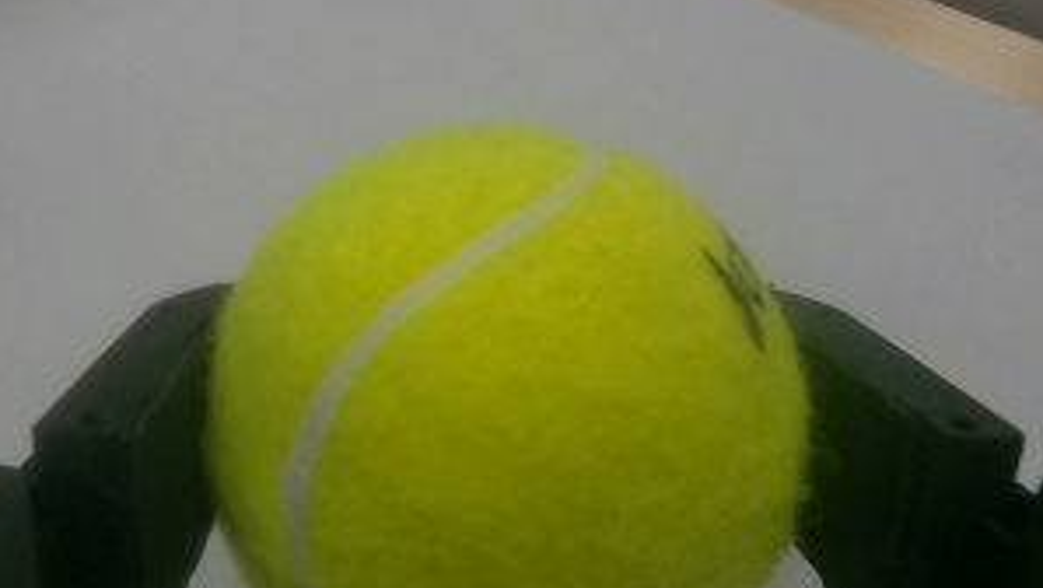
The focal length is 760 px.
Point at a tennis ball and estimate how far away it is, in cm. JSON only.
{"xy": [509, 393], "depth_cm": 6.6}
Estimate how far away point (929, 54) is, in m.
0.32
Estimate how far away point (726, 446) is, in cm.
7.0
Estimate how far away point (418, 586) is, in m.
0.07
